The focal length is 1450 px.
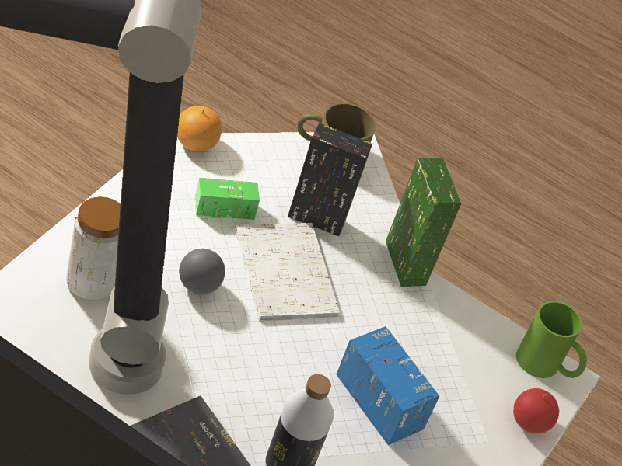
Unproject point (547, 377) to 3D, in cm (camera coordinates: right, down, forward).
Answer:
(34.8, 21.2, 213.7)

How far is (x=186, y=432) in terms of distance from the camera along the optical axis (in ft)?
6.16

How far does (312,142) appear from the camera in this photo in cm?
212.6

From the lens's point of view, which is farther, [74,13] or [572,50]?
[572,50]

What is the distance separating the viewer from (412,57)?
4.06 meters

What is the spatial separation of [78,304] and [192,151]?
0.37m

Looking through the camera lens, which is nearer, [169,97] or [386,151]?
[169,97]

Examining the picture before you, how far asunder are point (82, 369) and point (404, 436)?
0.45 m

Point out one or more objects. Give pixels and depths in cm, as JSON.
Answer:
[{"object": "box", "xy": [329, 179], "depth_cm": 216.4}, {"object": "ball", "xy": [202, 271], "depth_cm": 205.2}]

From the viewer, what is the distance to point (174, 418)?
188.8 centimetres

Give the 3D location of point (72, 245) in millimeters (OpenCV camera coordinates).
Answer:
(-326, 17, 1992)

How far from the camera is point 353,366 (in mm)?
2008

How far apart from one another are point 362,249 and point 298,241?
104 mm

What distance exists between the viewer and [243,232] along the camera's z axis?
2.19 meters

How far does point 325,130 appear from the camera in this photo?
2136 millimetres

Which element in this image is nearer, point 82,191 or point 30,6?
point 30,6

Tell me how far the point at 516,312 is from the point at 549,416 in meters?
1.48

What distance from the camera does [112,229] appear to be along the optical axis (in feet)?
6.39
